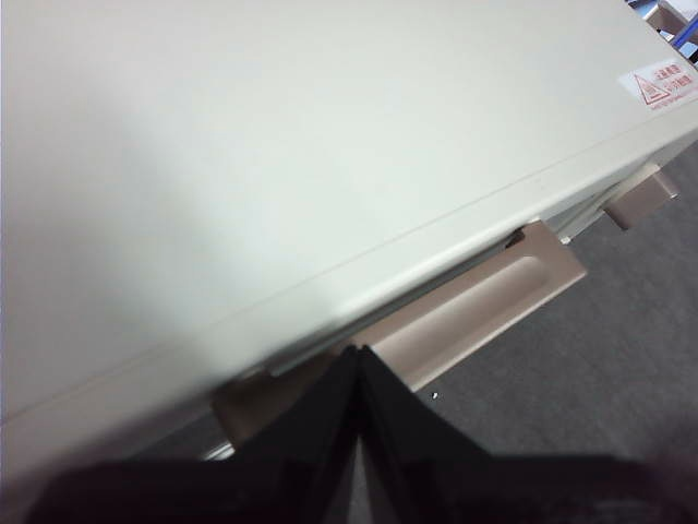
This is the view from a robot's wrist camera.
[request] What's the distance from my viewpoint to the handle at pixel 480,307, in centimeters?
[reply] 15.9 cm
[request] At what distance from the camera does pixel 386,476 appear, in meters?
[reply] 0.085 m
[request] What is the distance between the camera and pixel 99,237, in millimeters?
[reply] 117 mm
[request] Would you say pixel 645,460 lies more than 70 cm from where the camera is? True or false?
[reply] False
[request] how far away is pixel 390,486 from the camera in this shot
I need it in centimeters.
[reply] 8.2 cm
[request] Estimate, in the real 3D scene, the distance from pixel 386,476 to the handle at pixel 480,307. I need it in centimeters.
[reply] 8.5 cm
